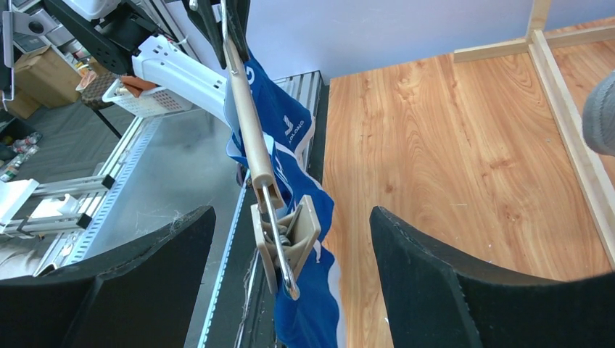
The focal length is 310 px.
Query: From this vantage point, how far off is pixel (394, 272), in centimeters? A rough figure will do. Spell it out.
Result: Eleven centimetres.
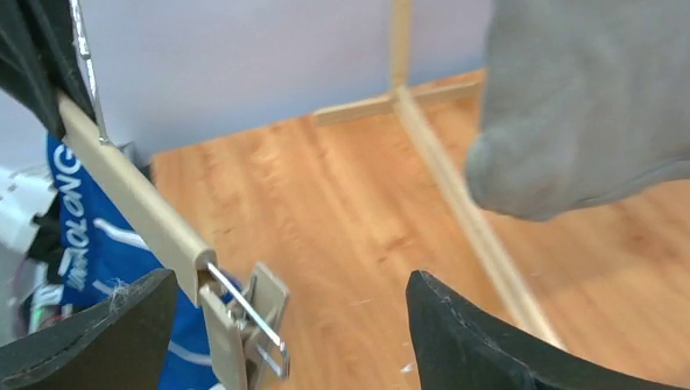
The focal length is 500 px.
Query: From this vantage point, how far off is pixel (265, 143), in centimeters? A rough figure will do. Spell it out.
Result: Seventy-nine centimetres.
